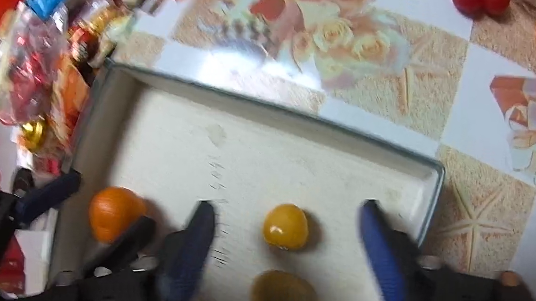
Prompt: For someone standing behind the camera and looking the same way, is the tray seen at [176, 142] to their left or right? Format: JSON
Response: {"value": "left"}

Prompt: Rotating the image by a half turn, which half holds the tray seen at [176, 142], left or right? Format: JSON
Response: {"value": "right"}

